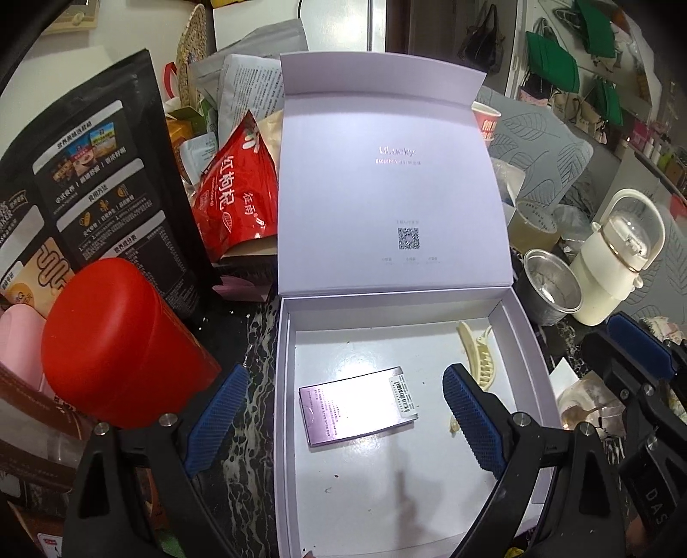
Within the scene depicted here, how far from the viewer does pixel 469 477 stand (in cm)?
16.6

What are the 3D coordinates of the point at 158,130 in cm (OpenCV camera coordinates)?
(-13.6, -11.8, 13.3)

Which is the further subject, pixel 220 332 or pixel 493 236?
pixel 220 332

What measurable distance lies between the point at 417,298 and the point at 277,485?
0.185 metres

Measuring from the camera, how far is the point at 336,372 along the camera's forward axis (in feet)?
0.758

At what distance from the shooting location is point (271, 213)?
221mm

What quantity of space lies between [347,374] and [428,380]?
2.98 inches

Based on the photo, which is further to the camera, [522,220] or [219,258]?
[522,220]

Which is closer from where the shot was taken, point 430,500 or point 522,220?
point 430,500

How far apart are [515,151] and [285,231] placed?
2.003 feet

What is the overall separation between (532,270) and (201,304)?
399 millimetres

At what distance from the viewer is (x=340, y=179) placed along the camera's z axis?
221 mm

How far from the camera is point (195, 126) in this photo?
322 mm

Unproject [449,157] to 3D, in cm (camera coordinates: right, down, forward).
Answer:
(11.0, -13.5, 22.8)

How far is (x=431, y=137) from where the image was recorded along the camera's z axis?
0.752 ft

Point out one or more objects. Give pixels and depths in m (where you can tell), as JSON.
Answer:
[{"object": "black pouch", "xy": [99, 193]}, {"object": "red snack bag", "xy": [236, 193], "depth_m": 0.224}, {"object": "open lilac box", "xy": [284, 386], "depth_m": 0.187}, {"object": "small purple carton", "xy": [359, 406], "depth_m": 0.198}, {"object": "red canister", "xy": [116, 344]}]

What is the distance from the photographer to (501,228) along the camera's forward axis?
225mm

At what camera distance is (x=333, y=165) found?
0.222 meters
